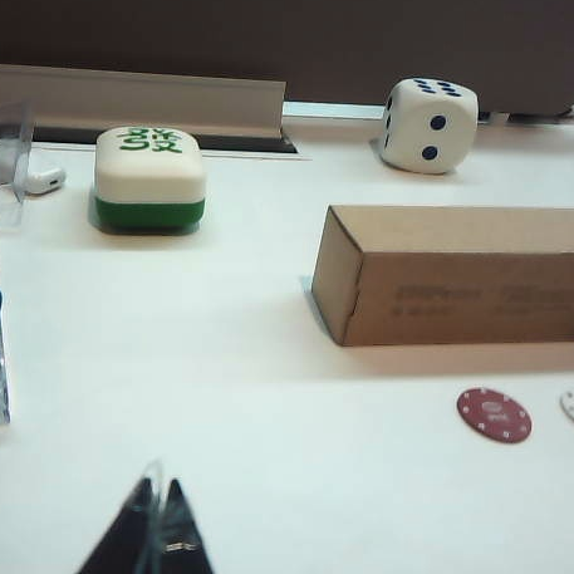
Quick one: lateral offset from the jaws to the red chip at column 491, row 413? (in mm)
160 right

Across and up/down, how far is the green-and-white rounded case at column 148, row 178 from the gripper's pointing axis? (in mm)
41 left, 63 down

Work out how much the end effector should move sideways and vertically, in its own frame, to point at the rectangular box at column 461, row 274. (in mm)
153 right, 84 down

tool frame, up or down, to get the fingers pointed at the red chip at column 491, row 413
down

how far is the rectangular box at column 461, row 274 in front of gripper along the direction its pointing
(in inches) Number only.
9.1

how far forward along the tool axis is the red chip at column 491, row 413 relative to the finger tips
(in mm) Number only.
174

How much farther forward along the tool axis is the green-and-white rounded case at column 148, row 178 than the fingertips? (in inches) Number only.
13.3

